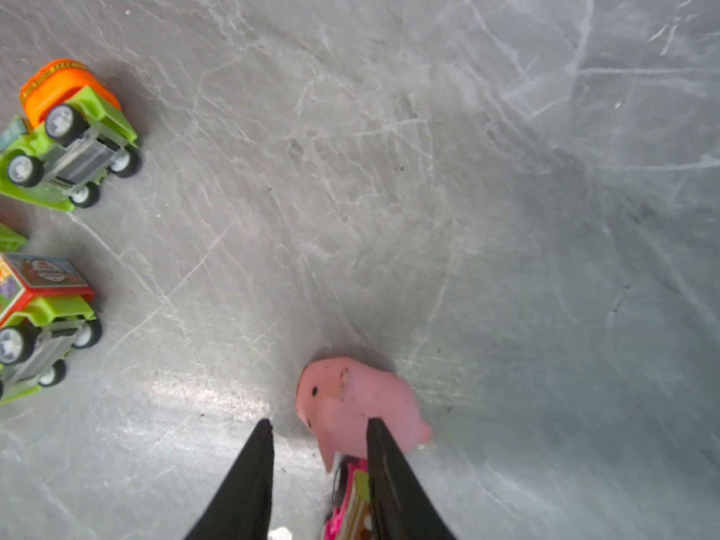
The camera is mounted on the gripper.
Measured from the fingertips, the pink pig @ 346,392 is 17 millimeters away.
